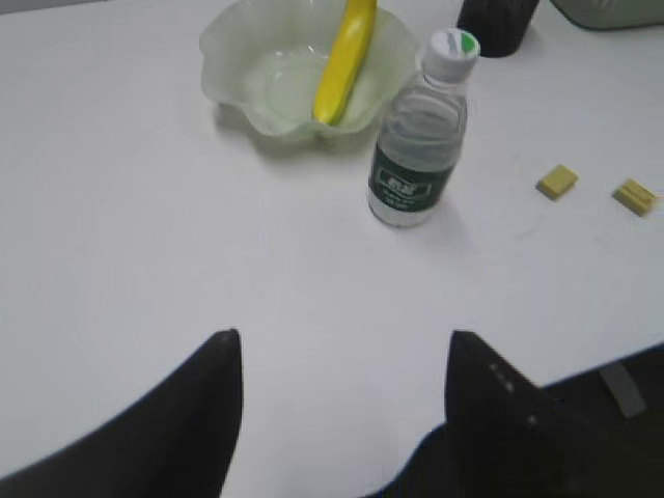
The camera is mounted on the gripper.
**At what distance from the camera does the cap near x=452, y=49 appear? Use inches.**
12.2 in.

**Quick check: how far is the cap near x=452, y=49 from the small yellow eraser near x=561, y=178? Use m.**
It's about 0.217 m.

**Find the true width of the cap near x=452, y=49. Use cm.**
Looks like 3.0 cm.

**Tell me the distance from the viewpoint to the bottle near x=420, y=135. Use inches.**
13.8 in.

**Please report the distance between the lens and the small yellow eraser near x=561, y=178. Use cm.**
Approximately 46.6 cm.

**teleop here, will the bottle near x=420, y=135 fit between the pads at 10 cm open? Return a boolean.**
True

